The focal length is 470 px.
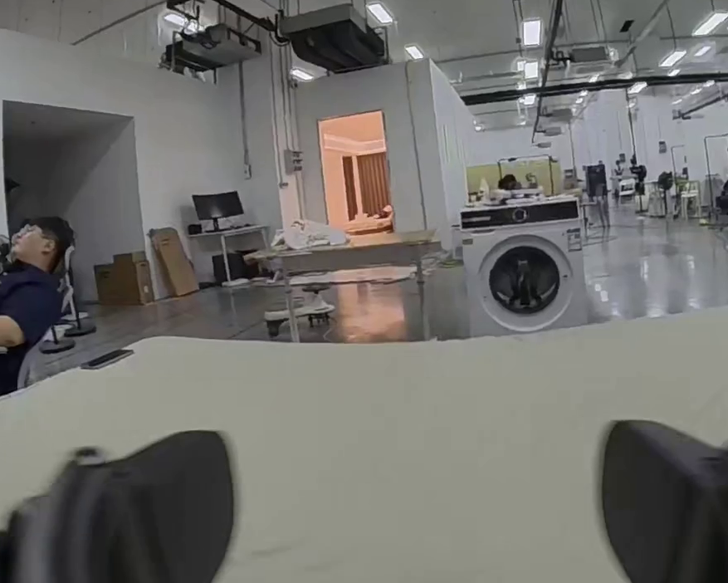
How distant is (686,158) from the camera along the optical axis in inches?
266.75

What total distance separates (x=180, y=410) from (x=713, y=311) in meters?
1.25

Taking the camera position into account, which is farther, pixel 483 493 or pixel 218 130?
pixel 218 130

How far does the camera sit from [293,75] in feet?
24.05

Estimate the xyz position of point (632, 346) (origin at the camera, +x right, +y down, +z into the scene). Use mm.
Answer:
(566, 135, 897)

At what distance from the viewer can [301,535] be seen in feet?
1.72

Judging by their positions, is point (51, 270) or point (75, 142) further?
point (75, 142)

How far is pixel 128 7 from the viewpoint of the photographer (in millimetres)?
6897

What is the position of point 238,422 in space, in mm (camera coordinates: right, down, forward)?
(-235, 246, 852)

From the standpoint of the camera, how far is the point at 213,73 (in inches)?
274.53

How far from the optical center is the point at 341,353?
120.2 cm

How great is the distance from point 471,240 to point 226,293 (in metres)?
4.39

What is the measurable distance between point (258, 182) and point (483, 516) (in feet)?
23.55

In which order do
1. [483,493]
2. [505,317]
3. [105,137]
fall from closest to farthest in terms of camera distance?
[483,493], [505,317], [105,137]

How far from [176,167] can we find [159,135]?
1.653 feet

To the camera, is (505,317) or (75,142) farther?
(75,142)

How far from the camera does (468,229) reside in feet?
7.39

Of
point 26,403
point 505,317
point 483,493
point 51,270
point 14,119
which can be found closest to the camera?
point 483,493

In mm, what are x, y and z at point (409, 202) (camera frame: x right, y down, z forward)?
(708, -1393, 7268)

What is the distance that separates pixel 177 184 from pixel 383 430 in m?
6.21

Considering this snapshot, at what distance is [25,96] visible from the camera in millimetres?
3916

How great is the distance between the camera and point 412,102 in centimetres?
691.6

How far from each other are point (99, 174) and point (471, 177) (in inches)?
231.67
